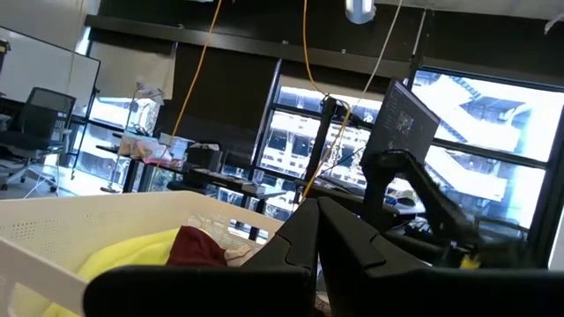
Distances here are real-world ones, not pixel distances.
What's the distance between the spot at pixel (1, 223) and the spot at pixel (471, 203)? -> 369.5cm
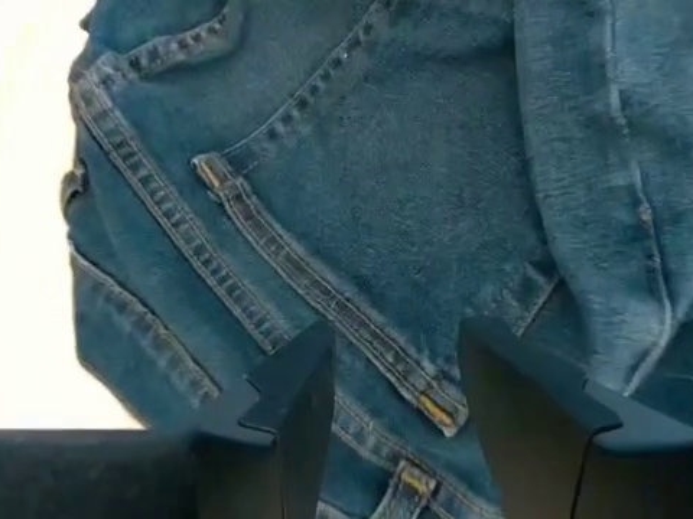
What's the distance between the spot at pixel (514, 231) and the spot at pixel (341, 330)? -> 7.9cm
